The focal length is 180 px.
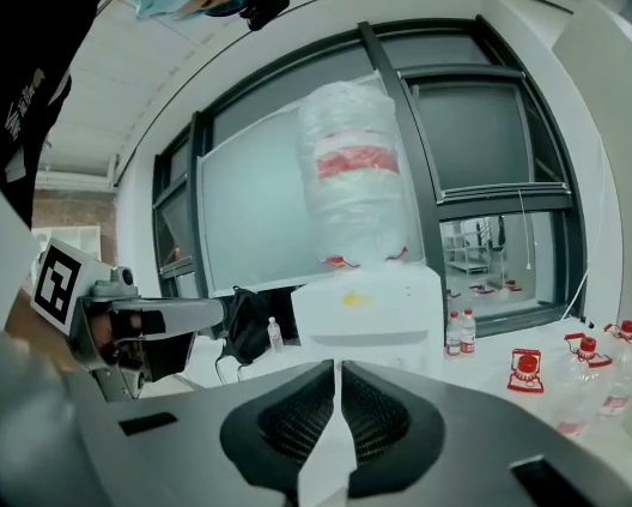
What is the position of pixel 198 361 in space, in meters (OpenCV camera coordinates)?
(-0.971, 0.834, 1.184)

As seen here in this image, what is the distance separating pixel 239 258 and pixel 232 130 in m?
1.208

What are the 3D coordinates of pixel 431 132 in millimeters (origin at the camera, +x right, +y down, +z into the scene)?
(657, -736, 843)

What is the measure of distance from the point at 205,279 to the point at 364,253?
1608mm

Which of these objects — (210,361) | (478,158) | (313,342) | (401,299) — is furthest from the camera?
(210,361)

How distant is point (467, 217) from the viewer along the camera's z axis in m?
0.760

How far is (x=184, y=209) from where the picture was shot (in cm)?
165.4

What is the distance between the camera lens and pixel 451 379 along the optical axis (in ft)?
1.742

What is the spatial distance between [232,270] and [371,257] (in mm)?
1332

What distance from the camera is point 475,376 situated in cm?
49.0

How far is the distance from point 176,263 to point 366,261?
2.036 meters

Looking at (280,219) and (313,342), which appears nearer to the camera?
(313,342)

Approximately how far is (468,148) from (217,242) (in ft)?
6.414

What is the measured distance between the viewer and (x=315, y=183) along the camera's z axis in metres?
0.416

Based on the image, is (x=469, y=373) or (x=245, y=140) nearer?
(x=469, y=373)

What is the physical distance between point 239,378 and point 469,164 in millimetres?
1869

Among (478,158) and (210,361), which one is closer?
(478,158)

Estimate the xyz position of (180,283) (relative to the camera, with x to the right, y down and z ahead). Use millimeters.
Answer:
(-1567, 311, 1828)

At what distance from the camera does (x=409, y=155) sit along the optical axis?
2.701 feet

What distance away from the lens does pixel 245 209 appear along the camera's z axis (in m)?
1.358

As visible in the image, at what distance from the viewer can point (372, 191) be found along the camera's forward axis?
36.7 centimetres

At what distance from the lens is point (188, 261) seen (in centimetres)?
158.8

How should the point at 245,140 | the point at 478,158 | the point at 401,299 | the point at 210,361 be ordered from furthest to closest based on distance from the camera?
1. the point at 245,140
2. the point at 210,361
3. the point at 478,158
4. the point at 401,299
